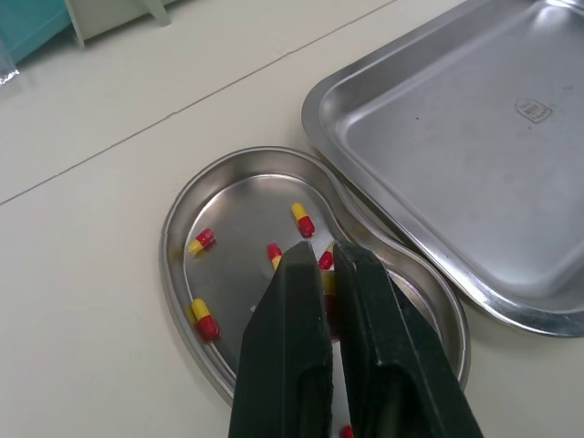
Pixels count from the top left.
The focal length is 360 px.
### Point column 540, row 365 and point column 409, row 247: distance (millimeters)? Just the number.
84

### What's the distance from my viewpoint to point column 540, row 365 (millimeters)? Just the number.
173

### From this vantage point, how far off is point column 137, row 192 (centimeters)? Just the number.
24

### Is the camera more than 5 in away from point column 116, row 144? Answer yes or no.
Yes

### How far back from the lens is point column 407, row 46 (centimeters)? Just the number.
26

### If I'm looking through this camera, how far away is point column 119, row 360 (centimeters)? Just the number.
18

